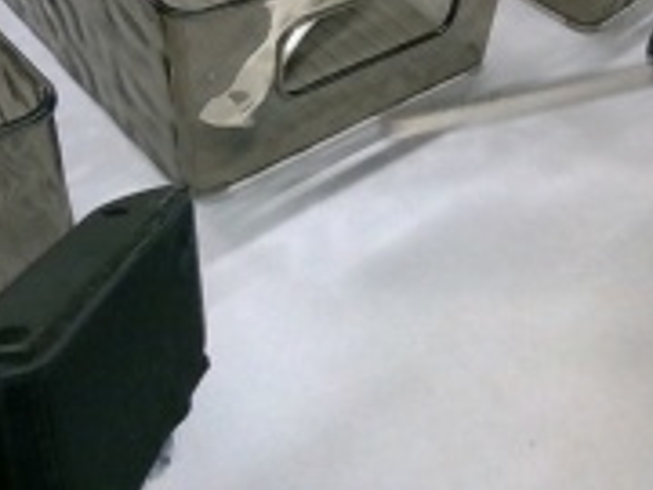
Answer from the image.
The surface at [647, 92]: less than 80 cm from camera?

yes

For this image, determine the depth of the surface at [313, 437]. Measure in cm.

22.5 cm

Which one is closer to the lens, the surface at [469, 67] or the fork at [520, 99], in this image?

the fork at [520, 99]

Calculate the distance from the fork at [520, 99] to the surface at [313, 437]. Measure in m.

0.126 m

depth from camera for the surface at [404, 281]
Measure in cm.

26.1 cm

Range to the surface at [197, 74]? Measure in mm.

235 mm

